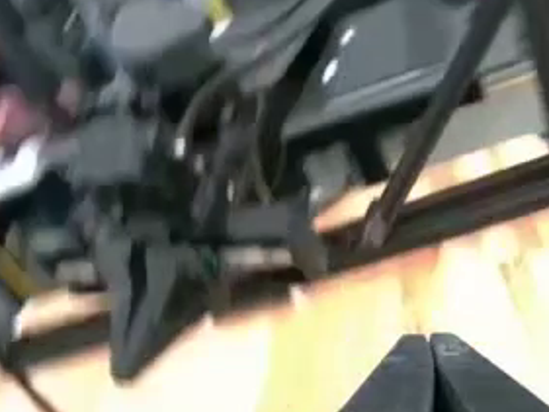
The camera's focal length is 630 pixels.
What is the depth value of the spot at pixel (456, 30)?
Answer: 0.968 m
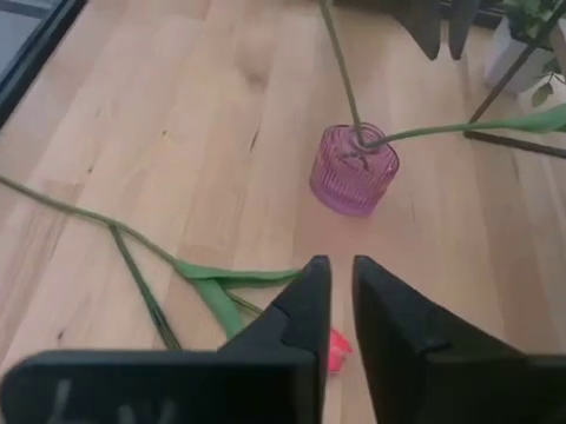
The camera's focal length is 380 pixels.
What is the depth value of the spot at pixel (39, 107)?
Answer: 0.373 m
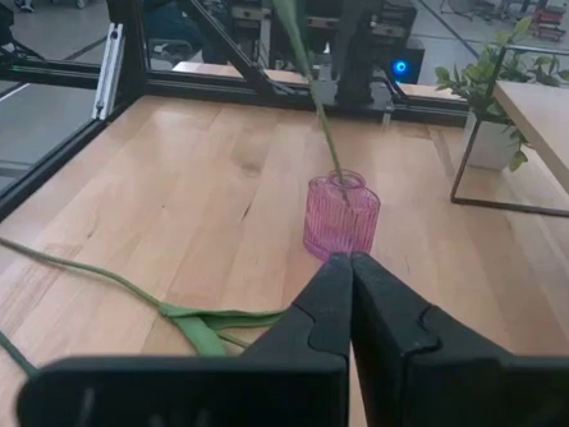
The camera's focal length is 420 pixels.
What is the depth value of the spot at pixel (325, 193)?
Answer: 0.359 m
